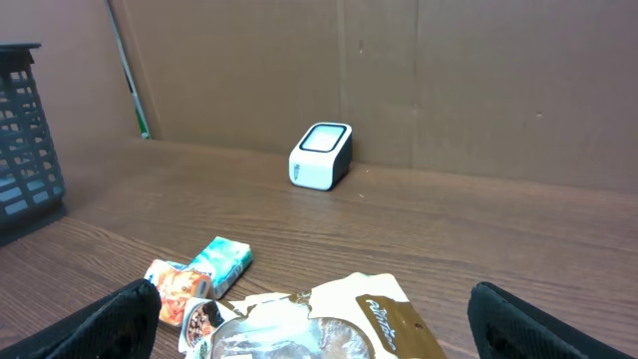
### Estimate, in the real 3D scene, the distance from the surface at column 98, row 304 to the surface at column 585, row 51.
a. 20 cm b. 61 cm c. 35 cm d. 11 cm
b

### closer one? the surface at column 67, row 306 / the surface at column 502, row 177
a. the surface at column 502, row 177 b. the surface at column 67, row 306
b

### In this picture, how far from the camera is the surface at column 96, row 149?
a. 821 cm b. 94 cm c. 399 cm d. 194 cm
b

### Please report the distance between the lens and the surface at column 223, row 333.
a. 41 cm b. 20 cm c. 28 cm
c

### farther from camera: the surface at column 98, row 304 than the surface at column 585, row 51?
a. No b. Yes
a

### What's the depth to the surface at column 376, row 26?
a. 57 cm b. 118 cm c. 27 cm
a

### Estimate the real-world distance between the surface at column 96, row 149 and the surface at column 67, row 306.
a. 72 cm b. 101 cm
a

